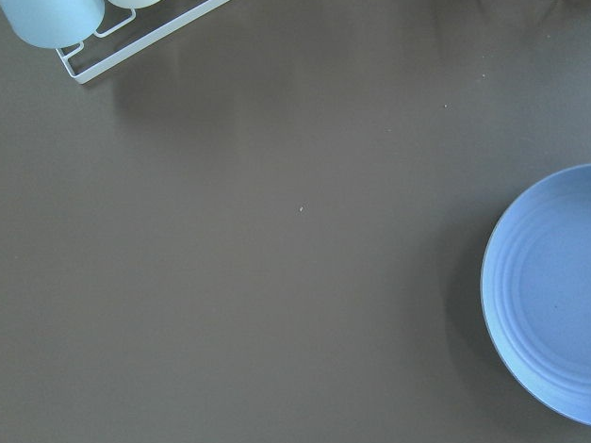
### Let me know whether the plate at pixel (x=549, y=300) is farther from the camera than 200 mm.
Yes.

### Is the surface at (x=138, y=190) nearer than 800 mm to the camera or not?
Yes.

### does the surface at (x=326, y=152) sit further than 200 mm away from the lens
Yes.

